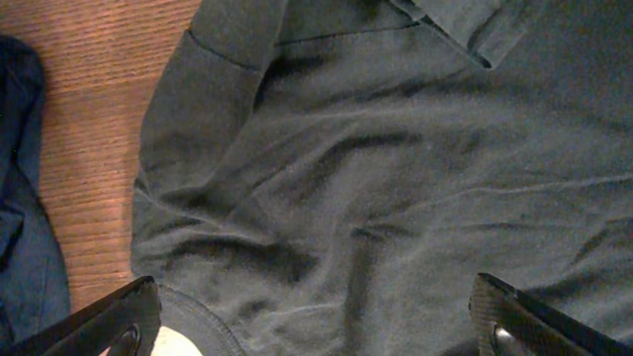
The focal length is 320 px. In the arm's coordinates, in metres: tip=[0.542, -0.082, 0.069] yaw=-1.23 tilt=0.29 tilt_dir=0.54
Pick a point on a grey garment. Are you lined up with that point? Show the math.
Grey garment: at (368, 169)
Where the gripper would land: (324, 218)
Gap right in the picture ~ 0.022 m
Gap up in the picture ~ 0.026 m
Picture right, in the arm's axes = (cos(yaw), sin(yaw)) = (cos(-1.23), sin(-1.23)) = (0.334, -0.942)
Picture up, in the arm's axes = (-sin(yaw), cos(yaw)) = (0.942, 0.334)
Move = gap right * picture right + gap up * picture up = 0.022 * (0.334, -0.942) + 0.026 * (0.942, 0.334) = (0.032, -0.012) m
Goal = tip + move = (0.542, -0.082) + (0.032, -0.012) = (0.574, -0.094) m
Distance to move = sqrt(0.032**2 + (-0.012)**2) = 0.034 m
Lined up (within 0.02 m)? 0.034 >= 0.02, so no
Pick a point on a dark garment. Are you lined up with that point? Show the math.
Dark garment: at (34, 282)
Where the gripper would land: (324, 218)
Gap right in the picture ~ -0.153 m
Gap up in the picture ~ -0.035 m
Picture right, in the arm's axes = (cos(yaw), sin(yaw)) = (cos(-1.23), sin(-1.23)) = (0.334, -0.942)
Picture up, in the arm's axes = (-sin(yaw), cos(yaw)) = (0.942, 0.334)
Move = gap right * picture right + gap up * picture up = -0.153 * (0.334, -0.942) + (-0.035) * (0.942, 0.334) = (-0.084, 0.132) m
Goal = tip + move = (0.542, -0.082) + (-0.084, 0.132) = (0.458, 0.050) m
Distance to move = sqrt((-0.084)**2 + 0.132**2) = 0.156 m
Lined up (within 0.02 m)? 0.156 >= 0.02, so no
